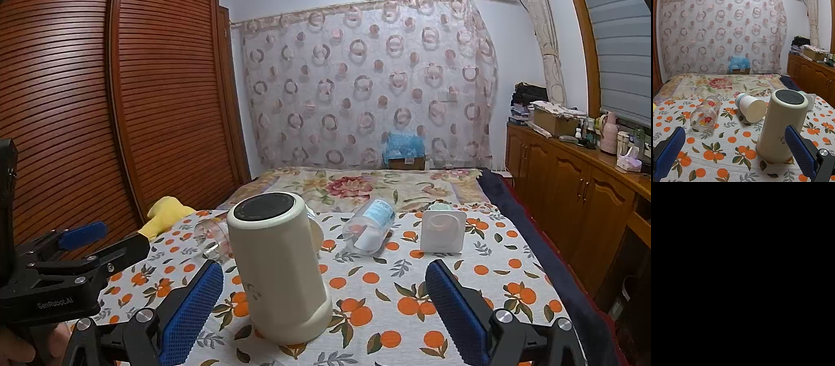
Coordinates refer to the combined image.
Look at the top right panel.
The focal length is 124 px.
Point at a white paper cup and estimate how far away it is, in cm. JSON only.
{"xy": [752, 108], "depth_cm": 31.9}
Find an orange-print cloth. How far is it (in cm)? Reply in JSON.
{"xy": [715, 176], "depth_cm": 19.0}
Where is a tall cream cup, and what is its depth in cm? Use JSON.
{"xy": [782, 126], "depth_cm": 18.6}
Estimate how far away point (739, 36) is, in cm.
201.1
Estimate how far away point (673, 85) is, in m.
1.110
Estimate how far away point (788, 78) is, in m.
1.455
